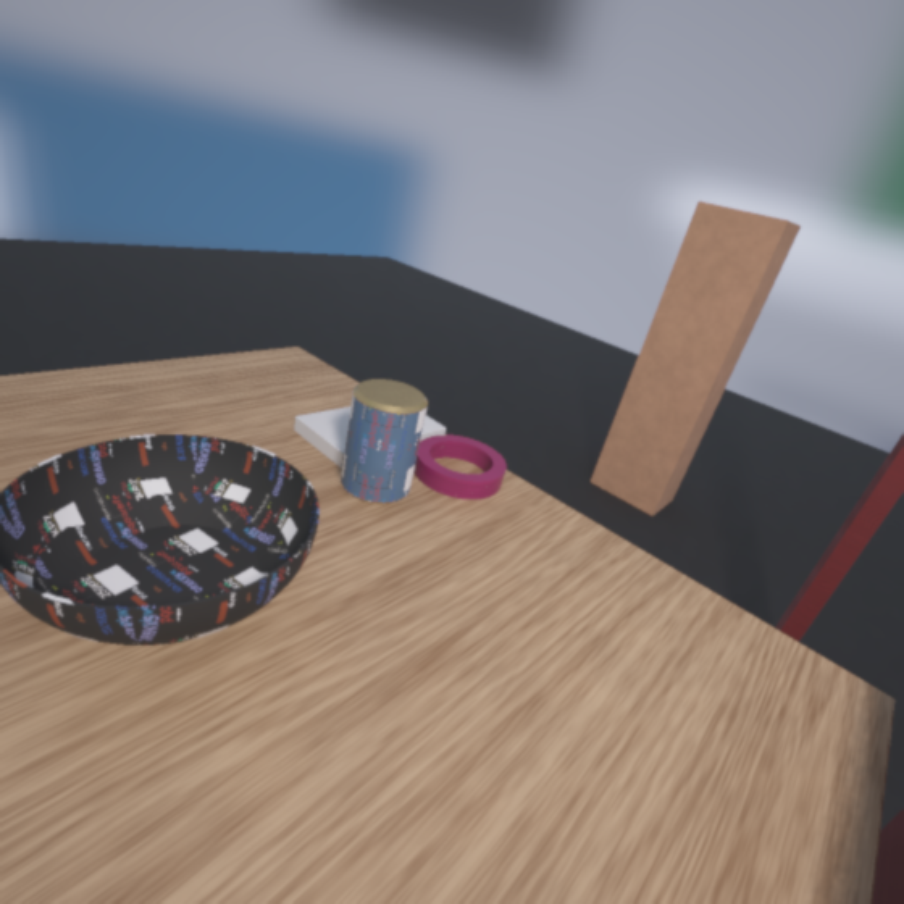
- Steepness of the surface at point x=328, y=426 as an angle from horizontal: 0°
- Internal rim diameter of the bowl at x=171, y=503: 19.8 cm
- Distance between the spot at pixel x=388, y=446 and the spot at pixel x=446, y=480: 9.6 cm
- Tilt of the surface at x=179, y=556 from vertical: 90°
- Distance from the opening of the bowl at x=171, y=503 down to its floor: 6.5 cm
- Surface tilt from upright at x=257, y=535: 50°
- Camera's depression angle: 27°
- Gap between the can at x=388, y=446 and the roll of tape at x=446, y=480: 1.8 cm
